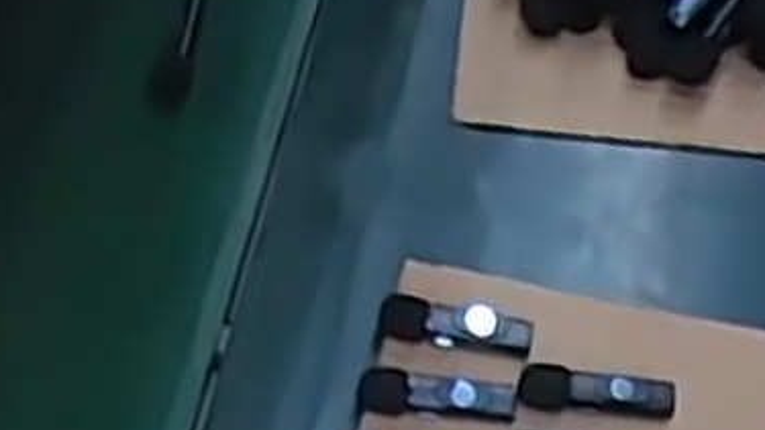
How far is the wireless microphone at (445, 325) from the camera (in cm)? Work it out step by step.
Opposite edges: (379, 314), (533, 335)
True size across the view ≈ 6.6 cm
Size in the image = sqrt((533 - 379)^2 + (335 - 314)^2) = 155 px
Focal length ≈ 1490 px
Depth = focal length * true size / size in the image = 1490 * 6.6 / 155 = 63.4 cm
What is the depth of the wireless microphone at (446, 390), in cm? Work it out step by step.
Opposite edges: (358, 387), (516, 403)
True size across the view ≈ 6.7 cm
Size in the image = sqrt((516 - 358)^2 + (403 - 387)^2) = 159 px
Depth = focal length * true size / size in the image = 1490 * 6.7 / 159 = 62.8 cm
